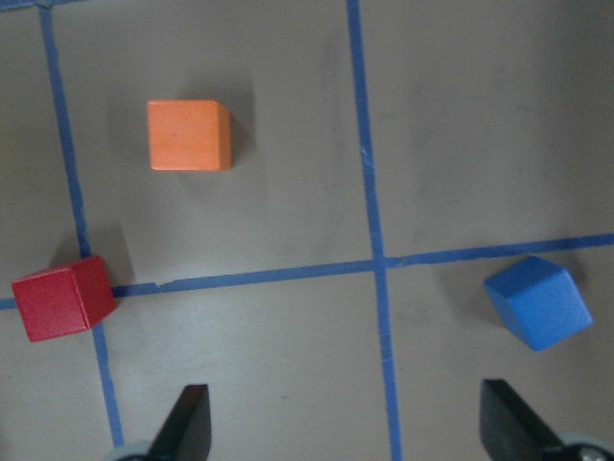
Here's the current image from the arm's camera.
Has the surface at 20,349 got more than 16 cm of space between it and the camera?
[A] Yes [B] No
[A]
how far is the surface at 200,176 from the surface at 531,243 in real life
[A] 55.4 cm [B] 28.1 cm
[B]
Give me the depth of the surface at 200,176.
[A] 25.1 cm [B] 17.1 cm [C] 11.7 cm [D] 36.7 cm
[D]
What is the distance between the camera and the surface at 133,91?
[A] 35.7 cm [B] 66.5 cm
[A]
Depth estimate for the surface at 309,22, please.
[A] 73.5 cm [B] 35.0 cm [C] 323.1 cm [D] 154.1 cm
[B]
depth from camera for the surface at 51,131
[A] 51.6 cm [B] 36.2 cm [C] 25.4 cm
[B]
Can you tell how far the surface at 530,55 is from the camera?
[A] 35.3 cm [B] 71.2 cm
[A]
